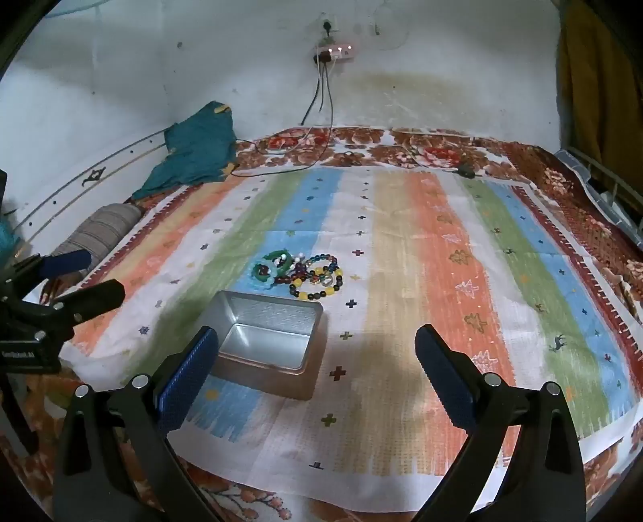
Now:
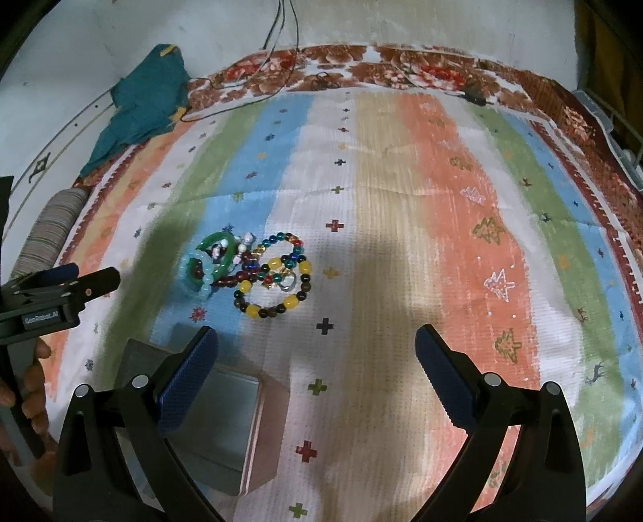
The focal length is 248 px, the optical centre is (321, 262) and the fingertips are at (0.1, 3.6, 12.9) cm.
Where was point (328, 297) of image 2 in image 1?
[353, 289]
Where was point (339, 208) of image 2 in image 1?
[361, 243]
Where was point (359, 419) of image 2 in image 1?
[374, 352]
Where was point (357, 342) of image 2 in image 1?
[371, 312]
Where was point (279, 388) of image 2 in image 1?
[320, 336]
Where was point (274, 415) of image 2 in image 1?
[316, 351]
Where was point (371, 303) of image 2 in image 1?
[381, 293]
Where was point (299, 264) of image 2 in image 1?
[335, 271]
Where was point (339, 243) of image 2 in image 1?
[361, 262]
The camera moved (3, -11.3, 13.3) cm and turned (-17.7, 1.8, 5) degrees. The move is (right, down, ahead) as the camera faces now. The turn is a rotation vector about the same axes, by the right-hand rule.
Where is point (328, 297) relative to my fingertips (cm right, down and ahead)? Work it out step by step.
Match in image 1: (353, 289)
Lens distortion: small
Without the rotation = (353, 289) rotated by (17.7, -1.8, -5) degrees = (344, 209)
Shift in y = 209 - 297 = -88 px
Pixels from centre = 209 - 262 = -53 px
Depth = (focal length · move down - pixels from centre · move ahead) / shift = (248 · (-11.3) - (-53) · 13.3) / (-88) = (-2802.4 - (-704.9)) / (-88) = -2097.5 / (-88) = 23.8 cm
Right of the camera = (x - centre x) · depth / focal length = (328 - 321) · 23.8 / 248 = 0.7 cm
Down from the camera = (y - centre y) · depth / focal length = (297 - 262) · 23.8 / 248 = 3.4 cm
Offset = (right, down, depth) - fingertips = (0.7, 3.4, 23.8) - (0.1, 3.6, 12.9) = (0.6, -0.2, 10.9) cm
Between the fingers? no
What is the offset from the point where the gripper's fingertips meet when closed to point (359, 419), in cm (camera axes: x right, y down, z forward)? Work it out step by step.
Match in image 1: (374, 352)
Lens distortion: too large to triangulate
Depth by eye ≈ 17.2 cm
Right of the camera ≈ 3.1 cm
Down from the camera ≈ 12.8 cm
Offset = (right, down, depth) - fingertips = (3.1, 12.8, 17.2) - (0.1, 3.6, 12.9) = (3.0, 9.2, 4.3) cm
Between the fingers? no
